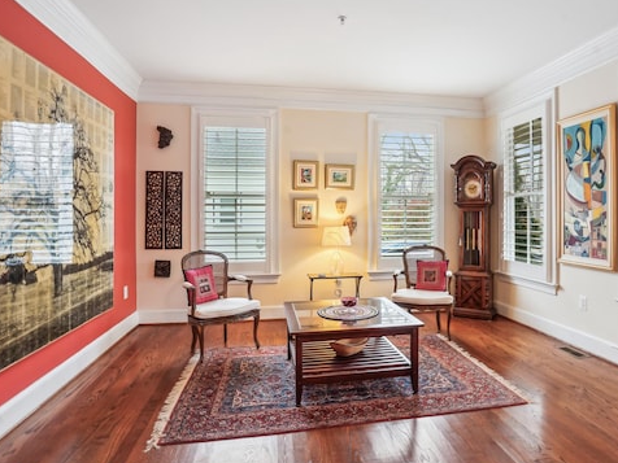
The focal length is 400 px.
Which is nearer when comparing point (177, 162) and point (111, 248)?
point (111, 248)

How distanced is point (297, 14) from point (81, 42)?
1767 millimetres

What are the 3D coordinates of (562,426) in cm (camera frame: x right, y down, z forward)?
(150, 115, 223)

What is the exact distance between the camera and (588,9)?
2703 millimetres

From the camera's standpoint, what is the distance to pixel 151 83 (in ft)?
15.1

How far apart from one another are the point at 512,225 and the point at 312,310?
2738mm

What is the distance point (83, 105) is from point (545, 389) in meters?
4.17

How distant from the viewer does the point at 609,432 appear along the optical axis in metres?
2.14

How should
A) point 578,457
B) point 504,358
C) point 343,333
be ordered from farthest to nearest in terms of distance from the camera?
point 504,358 → point 343,333 → point 578,457

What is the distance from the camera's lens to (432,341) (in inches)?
150

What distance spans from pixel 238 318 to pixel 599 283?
127 inches

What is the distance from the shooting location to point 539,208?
3997 millimetres

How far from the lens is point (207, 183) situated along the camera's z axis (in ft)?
15.4

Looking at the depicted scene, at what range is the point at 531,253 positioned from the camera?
13.5ft

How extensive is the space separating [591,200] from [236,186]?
3.65 m

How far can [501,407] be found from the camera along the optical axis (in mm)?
2477

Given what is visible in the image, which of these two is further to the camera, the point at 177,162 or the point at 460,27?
the point at 177,162

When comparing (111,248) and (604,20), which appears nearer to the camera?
(604,20)

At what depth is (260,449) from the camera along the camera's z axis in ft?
7.19

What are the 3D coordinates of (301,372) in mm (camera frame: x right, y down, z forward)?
(-36, 937, 2676)

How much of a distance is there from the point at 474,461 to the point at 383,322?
1.05 metres

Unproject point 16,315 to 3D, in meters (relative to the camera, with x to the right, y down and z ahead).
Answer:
(-1.72, 0.49, 2.54)

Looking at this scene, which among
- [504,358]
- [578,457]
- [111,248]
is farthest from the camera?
[111,248]
